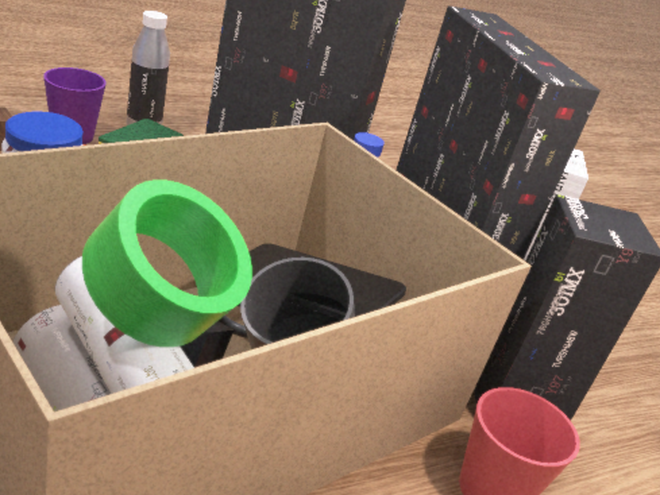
**The box at (307,38) is how far from the camera?**
0.833 m

**The spot at pixel (350,24) is how far from the camera?**
0.804 m

**The spot at pixel (379,225) is how far from the camera?**
0.690 m

**The spot at pixel (230,177) is how far from the camera?**
0.680 m

**The spot at pixel (427,254) is how far from the camera?**
0.651 m

**The spot at pixel (448,421) is how far from the camera?**
0.647 m

**What's the range from the camera to the spot at pixel (447,161)?**
0.681 m

